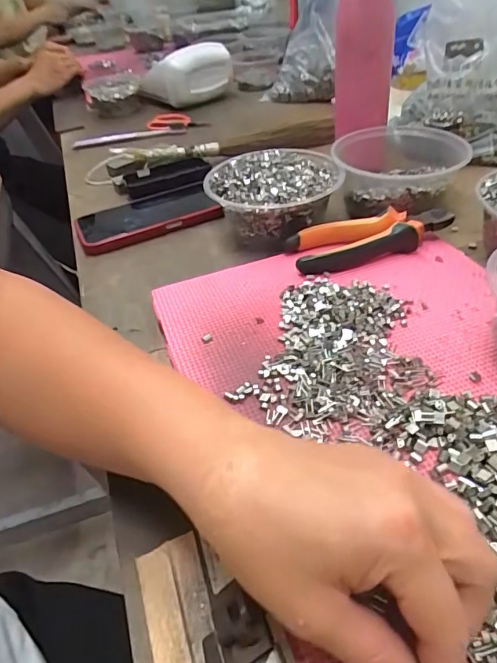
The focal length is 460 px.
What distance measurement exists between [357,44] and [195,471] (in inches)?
19.14

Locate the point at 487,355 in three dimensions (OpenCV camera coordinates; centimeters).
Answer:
(16.3, 1.6, 31.7)

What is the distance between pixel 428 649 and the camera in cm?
16.4

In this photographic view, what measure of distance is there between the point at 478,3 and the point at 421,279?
368mm

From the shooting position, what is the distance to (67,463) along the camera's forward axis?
1.087 metres

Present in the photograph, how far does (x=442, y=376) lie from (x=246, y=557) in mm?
197

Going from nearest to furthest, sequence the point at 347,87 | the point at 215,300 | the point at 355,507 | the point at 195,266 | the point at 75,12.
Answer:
the point at 355,507, the point at 215,300, the point at 195,266, the point at 347,87, the point at 75,12

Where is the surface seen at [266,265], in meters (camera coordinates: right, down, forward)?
(0.016, -0.060, 0.427)

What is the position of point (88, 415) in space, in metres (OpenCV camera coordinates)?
(-0.080, 0.042, 0.231)

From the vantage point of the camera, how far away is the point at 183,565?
0.244 meters

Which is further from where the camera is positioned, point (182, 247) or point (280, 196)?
point (182, 247)

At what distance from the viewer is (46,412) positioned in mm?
251

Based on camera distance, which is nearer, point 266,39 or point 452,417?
point 452,417

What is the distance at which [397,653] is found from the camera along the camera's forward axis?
0.552 feet

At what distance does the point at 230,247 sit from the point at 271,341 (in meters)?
0.168

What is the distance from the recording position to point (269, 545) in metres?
0.165

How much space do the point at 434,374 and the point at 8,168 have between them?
3.421 feet

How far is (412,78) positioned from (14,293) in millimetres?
735

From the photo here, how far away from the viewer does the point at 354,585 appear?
0.165 metres

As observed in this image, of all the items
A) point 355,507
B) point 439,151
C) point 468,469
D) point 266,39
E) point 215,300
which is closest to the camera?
point 355,507

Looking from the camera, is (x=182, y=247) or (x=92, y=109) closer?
(x=182, y=247)

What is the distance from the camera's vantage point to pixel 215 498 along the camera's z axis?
0.176m

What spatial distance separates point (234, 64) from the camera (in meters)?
0.904
